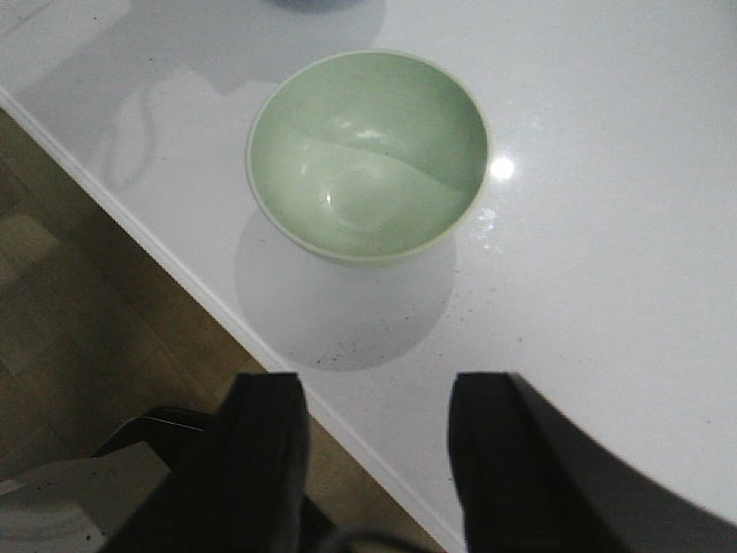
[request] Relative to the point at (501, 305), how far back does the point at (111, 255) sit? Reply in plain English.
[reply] The range offset of the point at (111, 255) beyond the point at (501, 305) is 96.5 cm.
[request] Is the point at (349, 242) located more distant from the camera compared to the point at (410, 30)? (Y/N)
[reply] N
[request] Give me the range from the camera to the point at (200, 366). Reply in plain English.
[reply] From the look of it, the point at (200, 366) is 119.9 cm from the camera.
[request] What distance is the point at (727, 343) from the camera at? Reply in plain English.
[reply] The camera is separated from the point at (727, 343) by 32.8 cm.
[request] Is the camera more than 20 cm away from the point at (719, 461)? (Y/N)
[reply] Y
